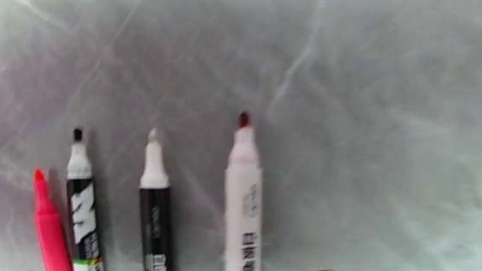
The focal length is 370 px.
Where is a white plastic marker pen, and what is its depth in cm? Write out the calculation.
Position in the image: (243, 180)
Edges: (226, 237), (260, 237)
Size in pixels = 260 − 226 = 34 px
Physical size ≈ 1.5 cm
Distance from the camera = focal length × physical size ÷ size in pixels = 370 × 1.5 ÷ 34 = 16.3 cm
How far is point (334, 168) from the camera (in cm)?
16.4
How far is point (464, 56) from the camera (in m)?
0.162
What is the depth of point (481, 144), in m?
0.155
